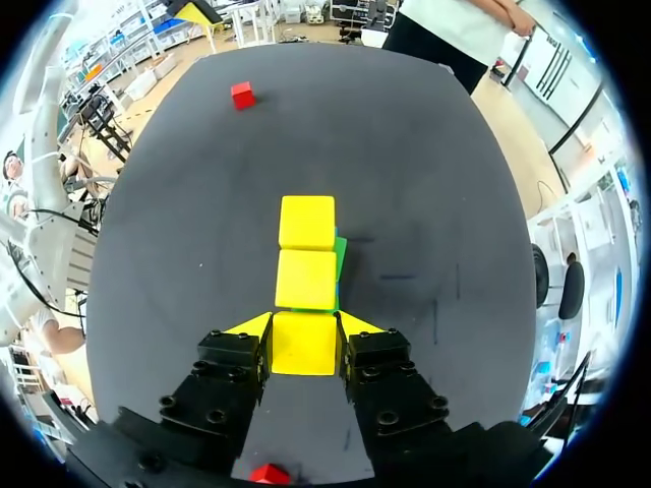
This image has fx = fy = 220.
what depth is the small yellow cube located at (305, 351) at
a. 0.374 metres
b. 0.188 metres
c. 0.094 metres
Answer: c
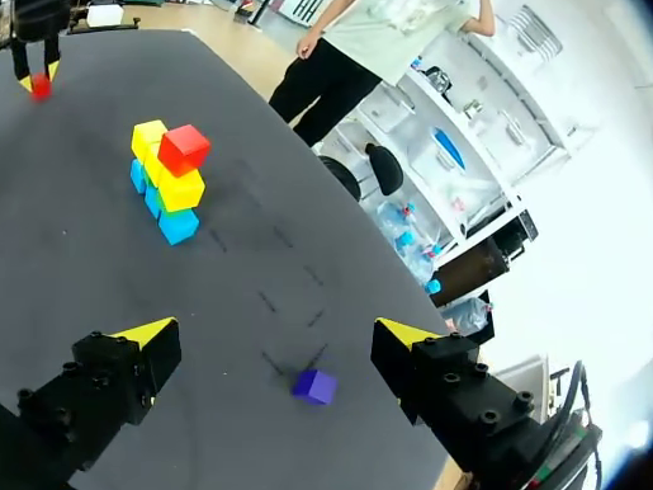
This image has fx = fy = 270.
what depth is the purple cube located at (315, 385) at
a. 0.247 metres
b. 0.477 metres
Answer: a
